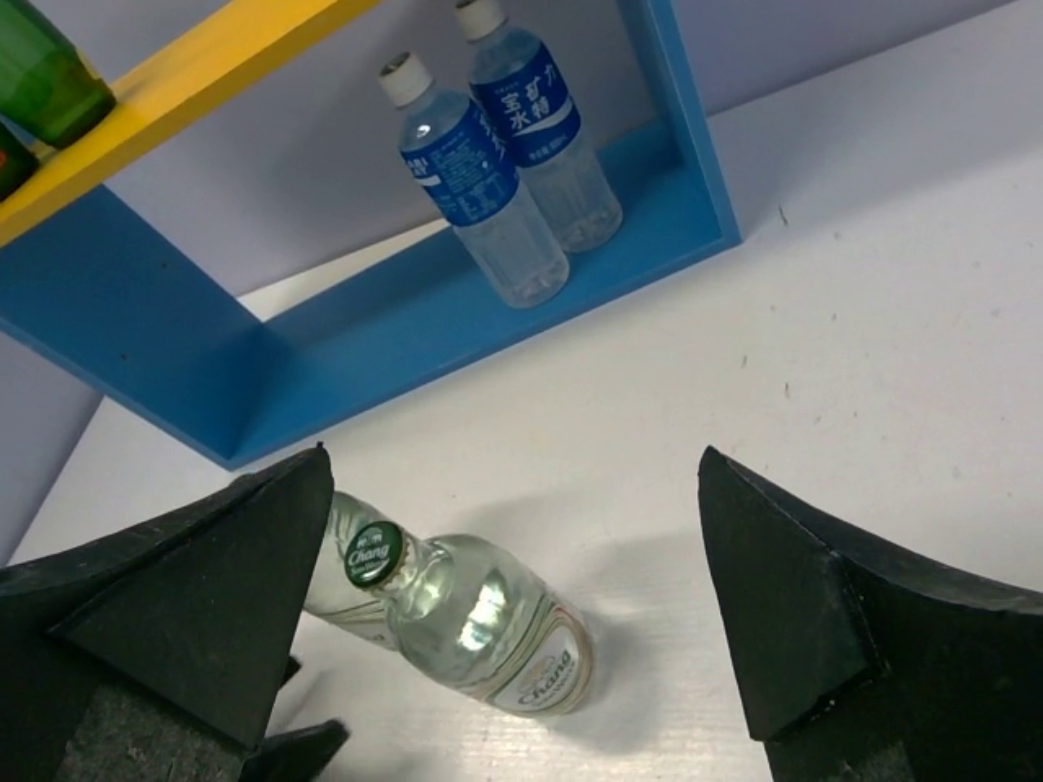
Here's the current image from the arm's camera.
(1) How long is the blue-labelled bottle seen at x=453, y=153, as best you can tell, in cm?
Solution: 20.8 cm
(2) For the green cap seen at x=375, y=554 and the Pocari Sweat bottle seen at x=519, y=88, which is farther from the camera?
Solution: The Pocari Sweat bottle
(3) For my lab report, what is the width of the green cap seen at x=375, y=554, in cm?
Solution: 2.7 cm
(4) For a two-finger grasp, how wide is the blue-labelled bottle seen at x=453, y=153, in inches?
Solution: 2.3 in
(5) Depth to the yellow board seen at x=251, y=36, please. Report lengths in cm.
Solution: 38.2 cm
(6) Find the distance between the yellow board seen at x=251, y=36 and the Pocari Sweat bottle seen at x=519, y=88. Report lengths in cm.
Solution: 16.8 cm
